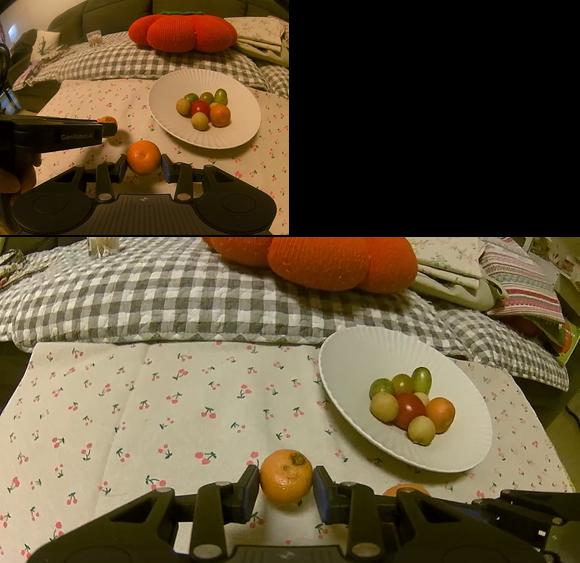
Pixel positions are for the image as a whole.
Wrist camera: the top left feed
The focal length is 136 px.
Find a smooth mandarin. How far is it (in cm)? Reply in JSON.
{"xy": [143, 157], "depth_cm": 12.0}
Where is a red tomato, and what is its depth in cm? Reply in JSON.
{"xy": [200, 108], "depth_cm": 20.9}
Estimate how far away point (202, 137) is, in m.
0.178
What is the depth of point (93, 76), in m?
0.394
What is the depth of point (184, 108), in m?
0.218
